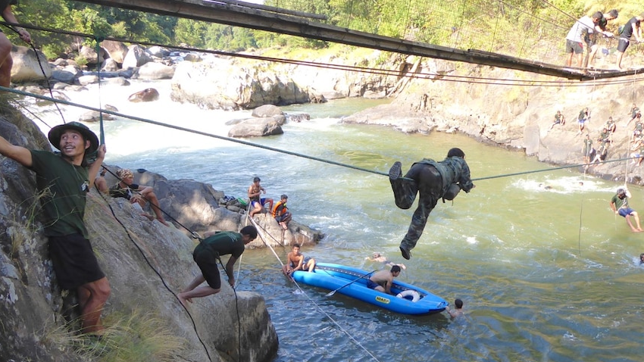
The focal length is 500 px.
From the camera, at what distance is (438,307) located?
1026 cm

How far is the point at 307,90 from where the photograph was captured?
38571 mm

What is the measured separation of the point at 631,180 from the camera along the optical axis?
60.4 feet

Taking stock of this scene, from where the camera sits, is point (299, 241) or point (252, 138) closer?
point (299, 241)

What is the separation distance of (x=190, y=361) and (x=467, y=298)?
26.0ft

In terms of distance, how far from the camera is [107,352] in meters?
3.98

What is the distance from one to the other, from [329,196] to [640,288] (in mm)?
9796

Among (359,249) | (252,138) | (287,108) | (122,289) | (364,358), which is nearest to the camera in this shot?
(122,289)

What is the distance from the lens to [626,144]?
19.2 m

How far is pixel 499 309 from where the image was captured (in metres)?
10.9

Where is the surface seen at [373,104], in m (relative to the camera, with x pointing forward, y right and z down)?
(36.96, 3.76, -5.66)

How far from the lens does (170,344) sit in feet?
15.4

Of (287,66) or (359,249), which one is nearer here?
(359,249)

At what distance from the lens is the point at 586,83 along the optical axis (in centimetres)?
2136

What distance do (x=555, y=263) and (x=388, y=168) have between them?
924 centimetres

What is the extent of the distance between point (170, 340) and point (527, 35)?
21.6 meters

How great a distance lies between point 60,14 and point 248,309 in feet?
120

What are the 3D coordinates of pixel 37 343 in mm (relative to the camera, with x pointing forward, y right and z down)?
(3276, -1852, 1058)

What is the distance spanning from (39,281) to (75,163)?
0.92 meters

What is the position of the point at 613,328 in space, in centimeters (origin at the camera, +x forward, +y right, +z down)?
(1011, 587, 297)

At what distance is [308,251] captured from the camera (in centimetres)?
1373

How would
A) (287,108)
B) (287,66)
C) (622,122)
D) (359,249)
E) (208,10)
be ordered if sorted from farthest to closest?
(287,66), (287,108), (622,122), (359,249), (208,10)

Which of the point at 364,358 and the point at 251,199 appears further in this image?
the point at 251,199
